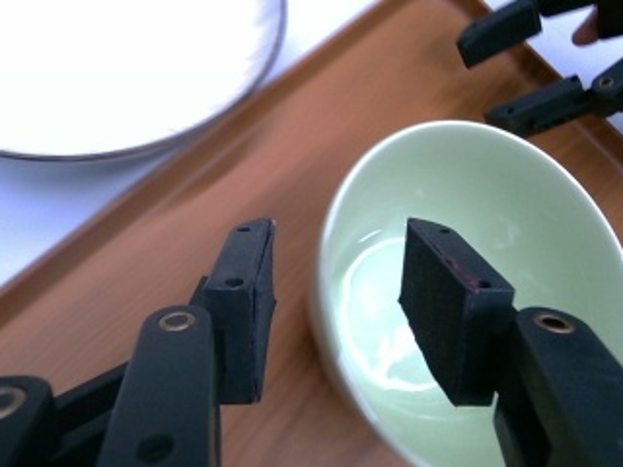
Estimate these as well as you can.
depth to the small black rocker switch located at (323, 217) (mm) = can't see any small black rocker switch
pale green bowl position in the image = (491, 222)
lens-to-pixel (384, 310) distance (mm) = 226
real distance pixel (540, 351) to pixel (477, 300) (mm) = 13
